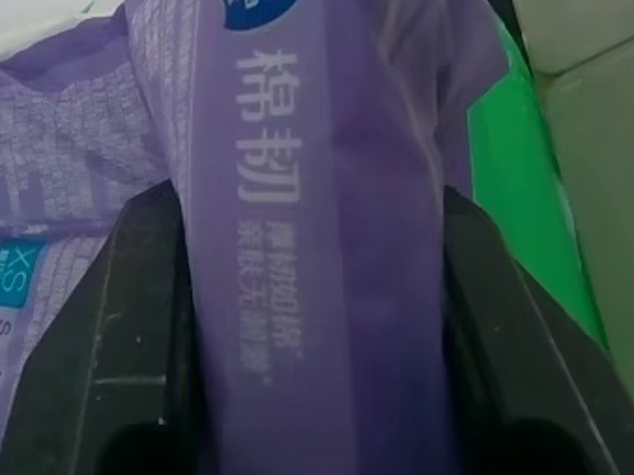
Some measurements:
**Question:** What's farther from the viewpoint: the spot at pixel <167, 272> or the spot at pixel <2, 158>?
A. the spot at pixel <2, 158> B. the spot at pixel <167, 272>
**Answer:** A.

**Question:** distance from camera to the spot at pixel <111, 98>?
A. 6.1 centimetres B. 3.3 centimetres C. 11.2 centimetres
**Answer:** C.

**Question:** How far from the camera would you say the spot at pixel <206, 457> is?
A. 46.0 centimetres B. 6.4 centimetres C. 23.9 centimetres D. 12.4 centimetres
**Answer:** B.

